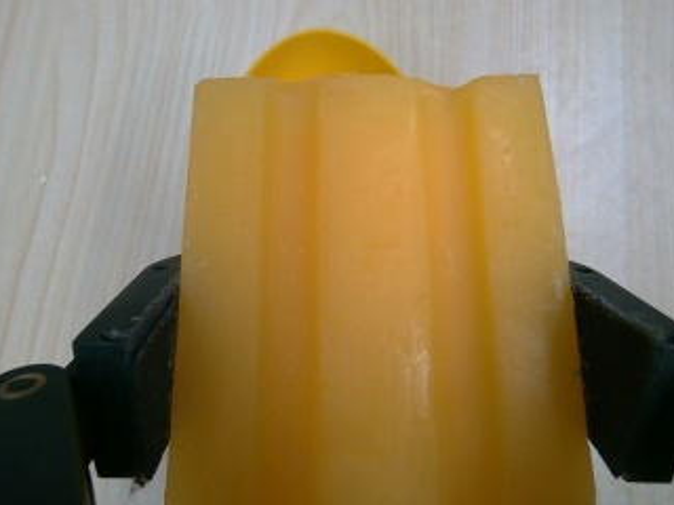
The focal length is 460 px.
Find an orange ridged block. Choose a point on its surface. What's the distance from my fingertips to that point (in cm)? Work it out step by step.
Where the fingertips would meet: at (363, 283), depth ≈ 11.4 cm
Orange ridged block: at (378, 384), depth ≈ 7.1 cm
Forward = object depth - fingertip depth = 7.1 - 11.4 = -4.3 cm
Right of the fingertips ≈ -0.1 cm
Down from the fingertips ≈ 1.3 cm
Total distance = sqrt(forward^2 + right^2 + down^2) = sqrt((-4.3)^2 + (-0.1)^2 + 1.3^2) = 4.5 cm
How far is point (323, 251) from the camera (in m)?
0.075
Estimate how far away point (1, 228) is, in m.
0.215
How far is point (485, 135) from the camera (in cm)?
8.0
